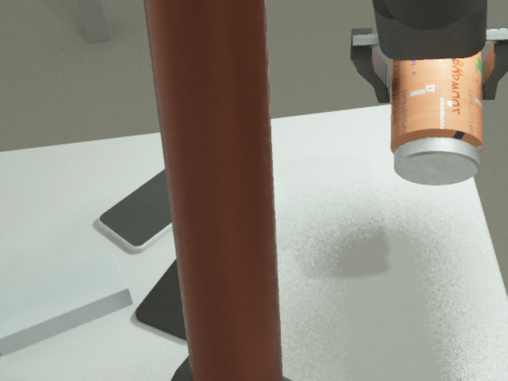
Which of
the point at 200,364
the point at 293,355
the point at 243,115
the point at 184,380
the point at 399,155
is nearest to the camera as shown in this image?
the point at 243,115

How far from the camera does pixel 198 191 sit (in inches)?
24.75

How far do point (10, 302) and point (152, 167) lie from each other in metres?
0.232

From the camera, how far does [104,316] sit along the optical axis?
1031 millimetres

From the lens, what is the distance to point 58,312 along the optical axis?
1.008 metres

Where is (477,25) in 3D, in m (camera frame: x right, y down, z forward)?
(0.160, -0.118, 0.771)

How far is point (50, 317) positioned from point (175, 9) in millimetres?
520

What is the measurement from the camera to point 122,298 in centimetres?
102.6

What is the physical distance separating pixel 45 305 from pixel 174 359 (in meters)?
0.136

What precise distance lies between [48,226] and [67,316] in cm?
14.5

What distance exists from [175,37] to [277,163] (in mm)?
595

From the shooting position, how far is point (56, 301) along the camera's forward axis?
40.10 inches

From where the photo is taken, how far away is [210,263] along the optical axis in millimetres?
664

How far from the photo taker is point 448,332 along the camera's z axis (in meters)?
0.970

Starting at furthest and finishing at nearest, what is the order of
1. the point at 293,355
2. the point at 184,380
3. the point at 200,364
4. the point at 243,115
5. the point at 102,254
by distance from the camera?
the point at 102,254 > the point at 293,355 > the point at 184,380 > the point at 200,364 > the point at 243,115

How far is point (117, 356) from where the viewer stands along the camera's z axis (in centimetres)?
99.4

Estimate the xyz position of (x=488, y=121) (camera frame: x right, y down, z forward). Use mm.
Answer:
(497, -146, 2285)

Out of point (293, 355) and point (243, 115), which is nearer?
point (243, 115)

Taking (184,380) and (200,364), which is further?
(184,380)

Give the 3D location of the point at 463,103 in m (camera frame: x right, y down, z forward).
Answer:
(0.168, -0.070, 0.867)

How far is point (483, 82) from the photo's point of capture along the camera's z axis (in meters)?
0.864

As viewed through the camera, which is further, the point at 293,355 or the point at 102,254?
the point at 102,254

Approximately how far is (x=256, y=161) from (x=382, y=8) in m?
0.205
